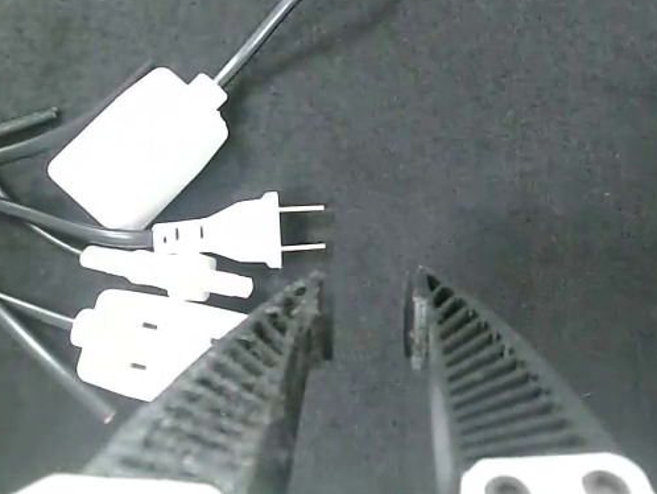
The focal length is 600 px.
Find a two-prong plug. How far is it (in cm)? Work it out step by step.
Location: (238, 230)
Edges: (238, 202), (238, 262)
Size in the image = 262 - 202 = 60 px
True size ≈ 1.8 cm
Distance = focal length · true size / size in the image = 600 · 1.8 / 60 = 18.0 cm
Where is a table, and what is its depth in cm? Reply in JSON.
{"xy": [600, 105], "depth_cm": 20.9}
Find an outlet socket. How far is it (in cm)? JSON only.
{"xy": [140, 149], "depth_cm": 18.2}
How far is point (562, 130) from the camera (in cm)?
20.7
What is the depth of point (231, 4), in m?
0.21
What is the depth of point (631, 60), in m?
0.21
